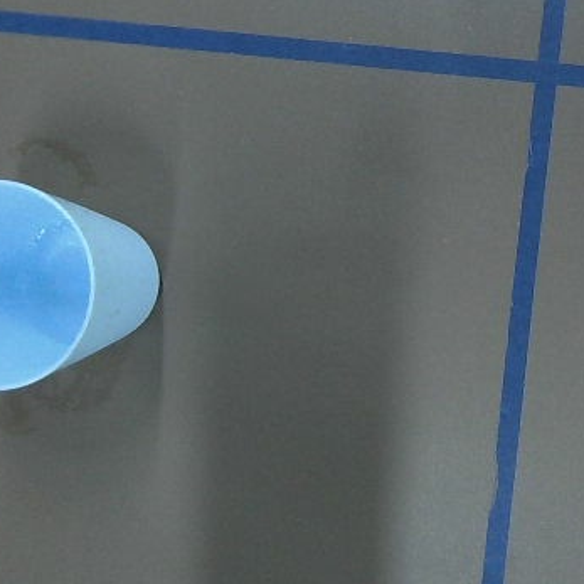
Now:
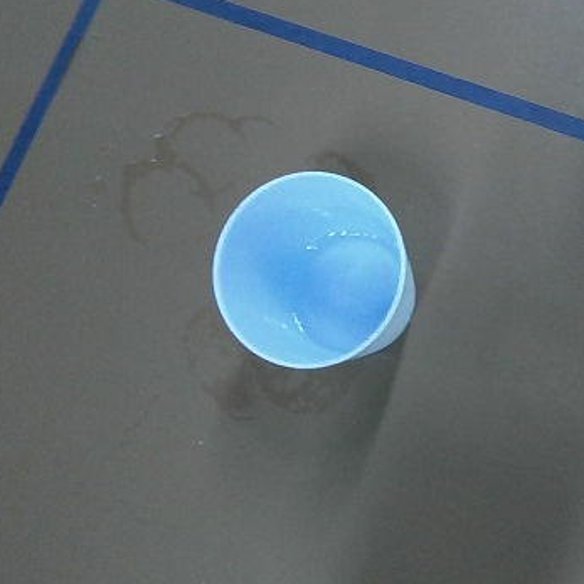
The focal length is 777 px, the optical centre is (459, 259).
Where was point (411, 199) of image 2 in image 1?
[131, 164]
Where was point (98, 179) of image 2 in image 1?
out of view
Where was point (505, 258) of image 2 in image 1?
[242, 200]
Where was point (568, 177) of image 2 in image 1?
[282, 101]
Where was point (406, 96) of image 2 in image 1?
[95, 57]
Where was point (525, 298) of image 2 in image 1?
[272, 235]
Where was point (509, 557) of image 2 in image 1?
[320, 485]
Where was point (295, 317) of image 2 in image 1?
[40, 318]
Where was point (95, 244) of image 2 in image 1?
out of view
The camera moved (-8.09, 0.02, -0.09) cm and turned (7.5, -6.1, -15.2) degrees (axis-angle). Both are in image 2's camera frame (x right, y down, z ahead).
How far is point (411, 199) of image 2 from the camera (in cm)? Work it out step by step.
In image 1: (131, 164)
Lens distortion: small
Corrected for the turn = (131, 164) rotated by (-7.5, 6.1, 15.2) degrees = (249, 199)
Parallax in x = 249 − 411 = -162 px
Pixels from centre = 249 − 459 = -210 px
Depth = (focal length × move right − pixels from centre × move ahead) / parallax = (777 × (-8.09) − (-210) × (-0.09)) / (-162) = (-6285.93 − 18.9) / (-162) = -6304.83 / (-162) = 38.9 cm
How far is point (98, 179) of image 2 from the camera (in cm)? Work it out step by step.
In image 1: out of view, so can't triangulate
Depth ≈ 40.7 cm
